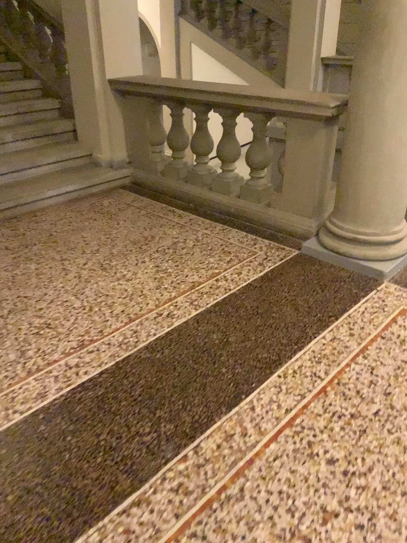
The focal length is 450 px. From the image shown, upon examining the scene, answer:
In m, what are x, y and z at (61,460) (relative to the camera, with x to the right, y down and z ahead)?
(-0.46, 0.64, 1.49)

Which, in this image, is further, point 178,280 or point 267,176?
point 267,176

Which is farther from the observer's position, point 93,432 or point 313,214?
point 313,214

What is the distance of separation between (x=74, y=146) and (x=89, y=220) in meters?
1.10

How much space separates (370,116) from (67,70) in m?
2.74

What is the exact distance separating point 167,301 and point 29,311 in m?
0.69

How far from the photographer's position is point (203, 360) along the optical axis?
1.94m

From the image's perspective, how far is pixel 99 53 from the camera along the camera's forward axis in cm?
361

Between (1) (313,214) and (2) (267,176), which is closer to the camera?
(1) (313,214)

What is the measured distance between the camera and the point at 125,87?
11.6ft

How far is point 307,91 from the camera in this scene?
257 cm

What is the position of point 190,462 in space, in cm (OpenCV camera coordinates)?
(-4, 64, 148)

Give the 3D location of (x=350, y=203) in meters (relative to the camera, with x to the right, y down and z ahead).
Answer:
(0.83, -0.35, 2.56)

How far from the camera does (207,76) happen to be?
332cm

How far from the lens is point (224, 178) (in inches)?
133

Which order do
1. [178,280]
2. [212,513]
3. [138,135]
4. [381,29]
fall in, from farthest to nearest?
[138,135]
[178,280]
[381,29]
[212,513]

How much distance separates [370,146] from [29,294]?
76.6 inches

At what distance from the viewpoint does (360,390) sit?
5.79 feet

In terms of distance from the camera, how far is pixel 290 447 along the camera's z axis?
153 centimetres

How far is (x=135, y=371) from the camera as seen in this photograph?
6.15 feet

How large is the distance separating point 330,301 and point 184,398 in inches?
39.7

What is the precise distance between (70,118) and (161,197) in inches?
56.0

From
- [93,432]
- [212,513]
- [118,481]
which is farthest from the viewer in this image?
[93,432]
